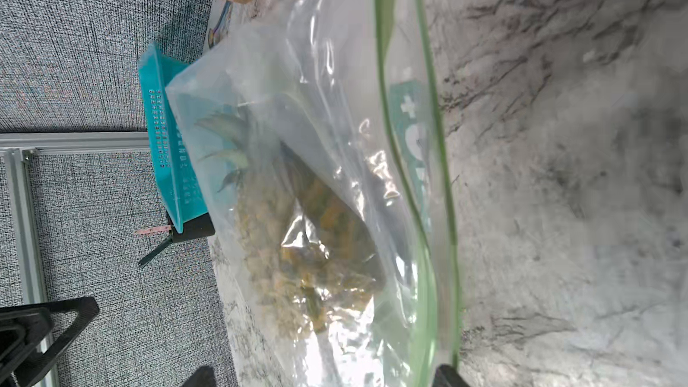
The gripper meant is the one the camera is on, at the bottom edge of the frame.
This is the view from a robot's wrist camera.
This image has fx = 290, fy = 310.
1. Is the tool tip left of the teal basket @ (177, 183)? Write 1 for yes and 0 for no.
0
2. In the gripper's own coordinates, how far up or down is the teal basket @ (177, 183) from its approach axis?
60mm down.
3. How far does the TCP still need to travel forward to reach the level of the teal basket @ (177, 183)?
349mm.
